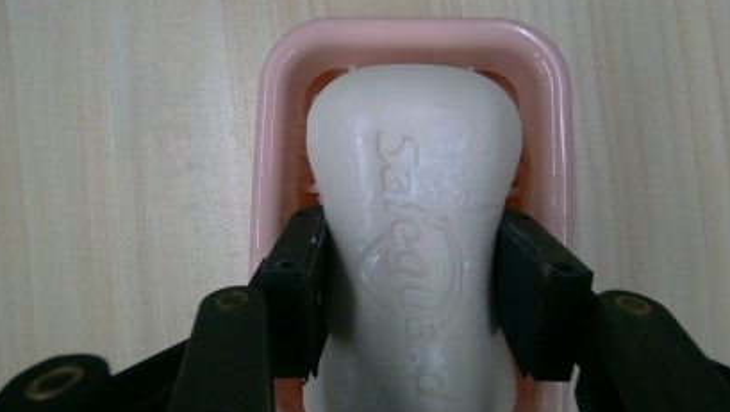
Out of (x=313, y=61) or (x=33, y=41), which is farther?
(x=33, y=41)

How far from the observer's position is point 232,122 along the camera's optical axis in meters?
0.141

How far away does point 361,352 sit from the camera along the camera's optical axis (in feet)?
0.234

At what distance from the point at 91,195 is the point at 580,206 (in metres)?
0.175

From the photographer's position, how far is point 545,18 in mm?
135

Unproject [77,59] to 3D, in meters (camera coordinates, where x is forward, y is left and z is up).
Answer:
(0.146, 0.108, 0.055)

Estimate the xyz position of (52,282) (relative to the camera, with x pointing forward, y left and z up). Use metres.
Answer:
(0.143, 0.115, -0.028)

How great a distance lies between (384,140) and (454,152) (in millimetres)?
13

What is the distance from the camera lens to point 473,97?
0.073 meters

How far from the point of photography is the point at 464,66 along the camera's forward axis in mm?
107

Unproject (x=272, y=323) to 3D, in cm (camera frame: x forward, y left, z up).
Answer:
(6.8, 1.6, -2.1)

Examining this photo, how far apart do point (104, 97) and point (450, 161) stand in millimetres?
139

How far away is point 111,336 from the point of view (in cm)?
14.0

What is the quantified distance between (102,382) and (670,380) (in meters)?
0.074

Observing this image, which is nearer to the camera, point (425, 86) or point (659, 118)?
point (425, 86)

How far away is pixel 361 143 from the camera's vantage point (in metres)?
0.071

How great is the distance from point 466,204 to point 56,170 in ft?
0.503

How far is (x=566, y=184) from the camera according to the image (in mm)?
102

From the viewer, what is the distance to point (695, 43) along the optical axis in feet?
0.431

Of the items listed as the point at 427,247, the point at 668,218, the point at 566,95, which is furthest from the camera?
the point at 668,218

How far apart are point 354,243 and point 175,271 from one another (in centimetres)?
9.6

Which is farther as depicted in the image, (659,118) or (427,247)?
(659,118)

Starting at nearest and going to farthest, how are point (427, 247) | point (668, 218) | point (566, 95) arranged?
point (427, 247), point (566, 95), point (668, 218)
